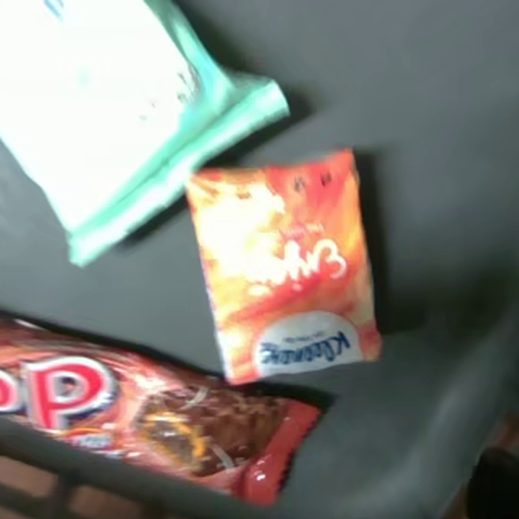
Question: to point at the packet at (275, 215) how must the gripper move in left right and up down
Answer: To aim the arm at the packet at (275, 215), jog it 1.9 centimeters to the right and 2.0 centimeters up.

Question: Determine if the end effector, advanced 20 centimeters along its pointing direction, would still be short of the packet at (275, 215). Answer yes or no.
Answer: No.

